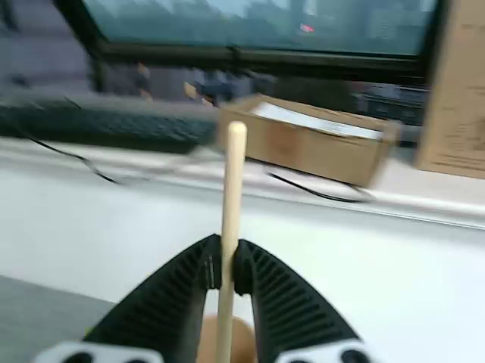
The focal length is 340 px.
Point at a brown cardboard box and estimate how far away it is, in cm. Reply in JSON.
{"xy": [322, 144], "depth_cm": 34.2}
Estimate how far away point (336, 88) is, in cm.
77.9
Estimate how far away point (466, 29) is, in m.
0.33
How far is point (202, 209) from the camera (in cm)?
44.1
